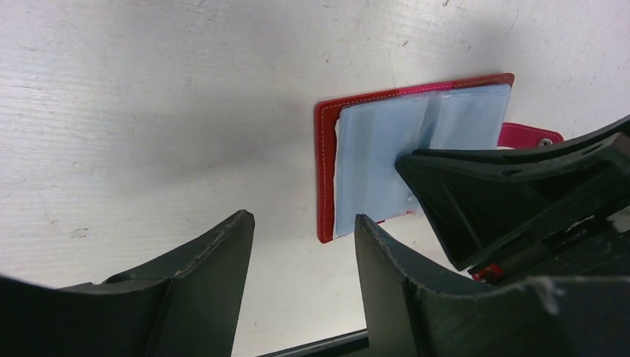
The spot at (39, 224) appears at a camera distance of 15 cm.
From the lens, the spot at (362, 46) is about 18 cm away.
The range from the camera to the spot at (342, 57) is 18 cm.
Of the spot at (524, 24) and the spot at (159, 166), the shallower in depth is the spot at (159, 166).
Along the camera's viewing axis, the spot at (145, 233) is 18 cm out.
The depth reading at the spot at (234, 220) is 13 cm.
